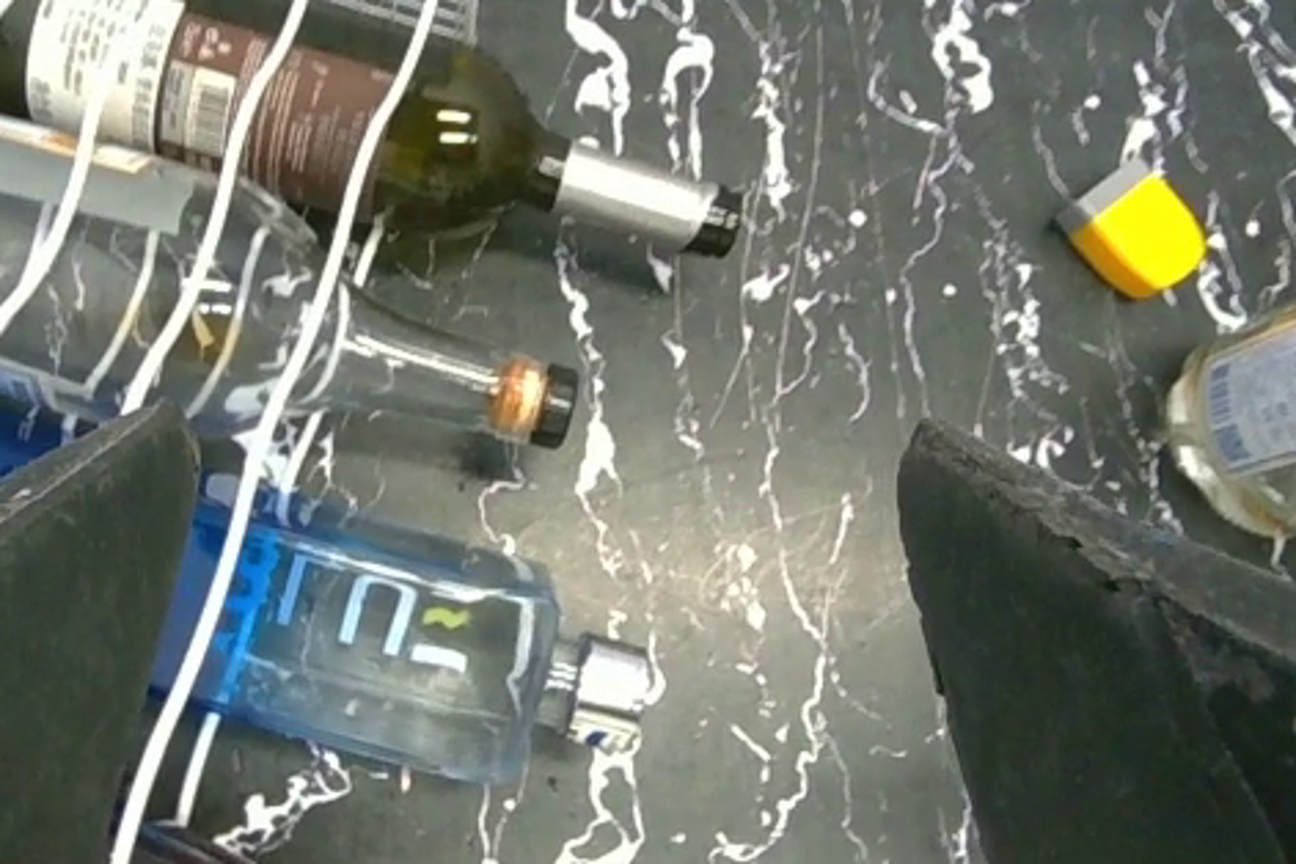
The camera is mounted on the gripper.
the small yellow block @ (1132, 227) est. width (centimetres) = 4.8
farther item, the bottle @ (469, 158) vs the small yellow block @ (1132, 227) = small yellow block
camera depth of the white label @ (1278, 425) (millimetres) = 432
